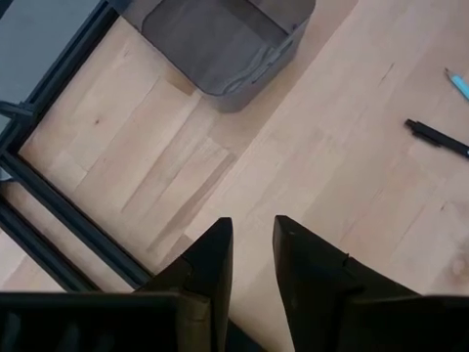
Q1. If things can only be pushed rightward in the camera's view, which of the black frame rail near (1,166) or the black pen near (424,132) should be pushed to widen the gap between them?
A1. the black pen

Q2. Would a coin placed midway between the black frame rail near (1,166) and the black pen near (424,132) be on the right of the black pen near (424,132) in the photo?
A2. no

